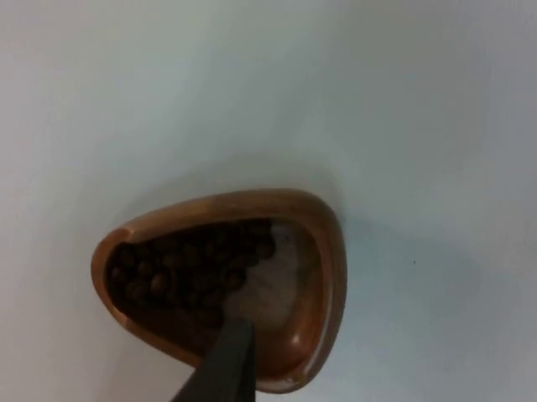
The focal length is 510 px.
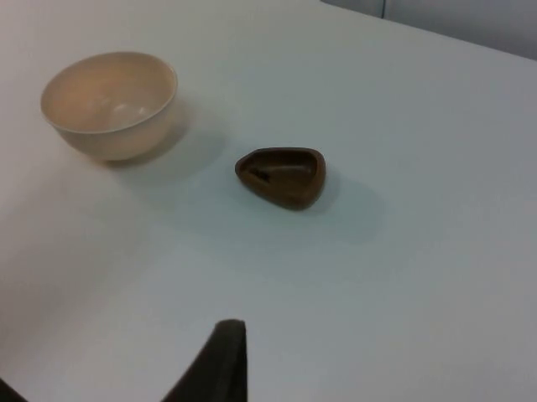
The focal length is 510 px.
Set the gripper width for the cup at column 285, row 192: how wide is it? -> ~8.8 centimeters.
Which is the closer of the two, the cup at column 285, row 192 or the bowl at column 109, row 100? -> The cup.
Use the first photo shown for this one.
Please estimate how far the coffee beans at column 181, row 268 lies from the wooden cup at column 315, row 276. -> ~5.1 centimeters.
